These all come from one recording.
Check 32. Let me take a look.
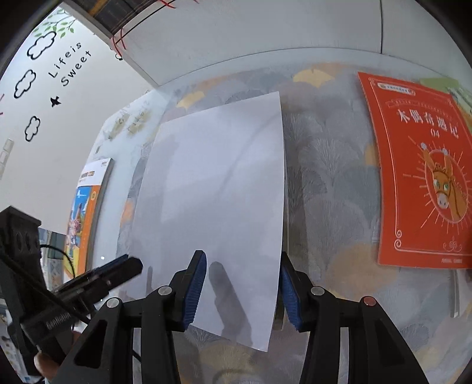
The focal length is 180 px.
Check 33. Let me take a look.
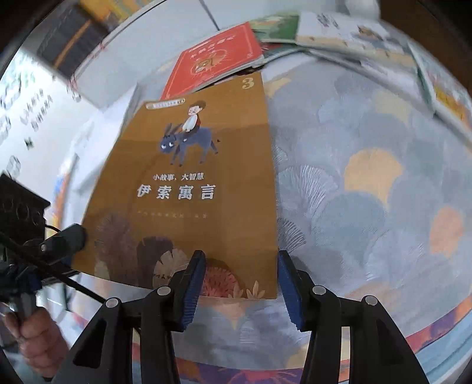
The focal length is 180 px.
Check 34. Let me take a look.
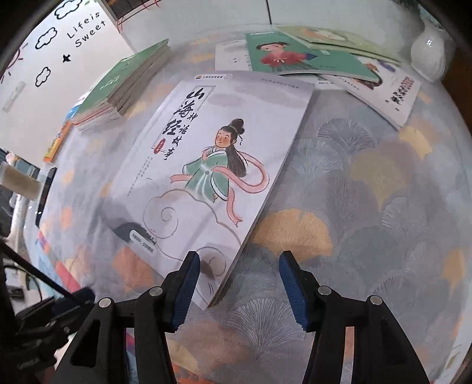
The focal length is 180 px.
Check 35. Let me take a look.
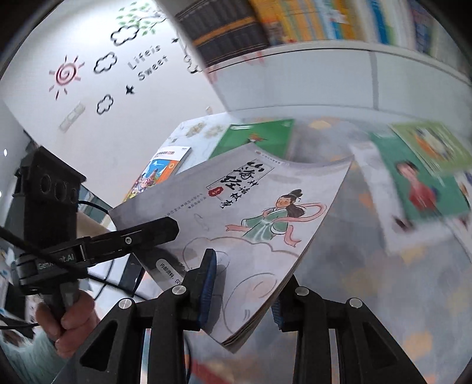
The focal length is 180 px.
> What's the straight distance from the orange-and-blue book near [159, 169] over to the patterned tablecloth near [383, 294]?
0.620 meters
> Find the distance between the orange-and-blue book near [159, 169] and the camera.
0.534 meters
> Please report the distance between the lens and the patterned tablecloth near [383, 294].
0.155 meters
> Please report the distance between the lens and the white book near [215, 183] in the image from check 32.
0.158 meters
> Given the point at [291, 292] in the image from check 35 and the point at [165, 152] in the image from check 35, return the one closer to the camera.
the point at [291, 292] in the image from check 35
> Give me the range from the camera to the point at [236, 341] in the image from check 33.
0.115 meters
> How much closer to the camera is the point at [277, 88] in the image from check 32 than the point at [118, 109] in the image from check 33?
0.058 meters
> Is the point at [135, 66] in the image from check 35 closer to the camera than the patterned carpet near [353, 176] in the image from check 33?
no
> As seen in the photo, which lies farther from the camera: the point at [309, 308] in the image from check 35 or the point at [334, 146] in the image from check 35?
the point at [334, 146] in the image from check 35
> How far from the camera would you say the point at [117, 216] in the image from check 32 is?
0.243 meters
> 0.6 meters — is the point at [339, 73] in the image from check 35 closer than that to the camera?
yes
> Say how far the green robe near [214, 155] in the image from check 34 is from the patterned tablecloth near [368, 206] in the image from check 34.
0.150 meters
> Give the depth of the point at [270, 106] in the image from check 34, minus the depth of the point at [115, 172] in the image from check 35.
-1.074 meters
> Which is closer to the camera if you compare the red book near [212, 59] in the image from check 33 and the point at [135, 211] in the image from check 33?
the point at [135, 211] in the image from check 33
